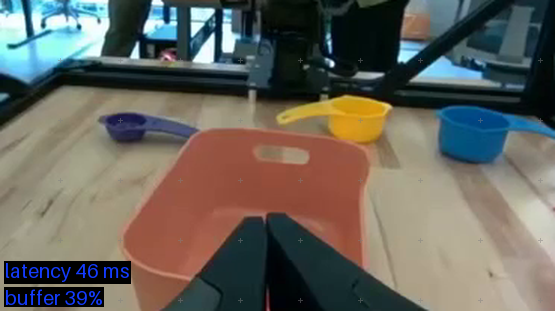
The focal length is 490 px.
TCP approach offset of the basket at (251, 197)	31 cm.
